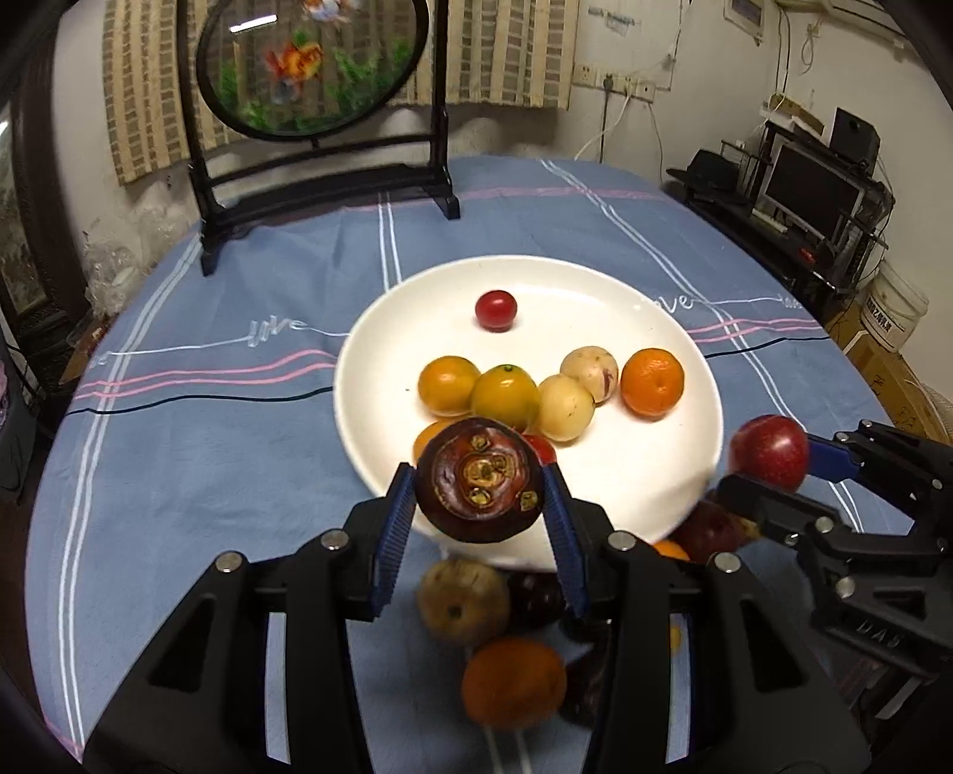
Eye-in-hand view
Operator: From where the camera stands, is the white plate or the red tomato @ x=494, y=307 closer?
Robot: the white plate
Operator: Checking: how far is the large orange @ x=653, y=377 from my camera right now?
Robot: 21.2 centimeters
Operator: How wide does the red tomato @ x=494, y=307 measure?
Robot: 3.0 centimeters
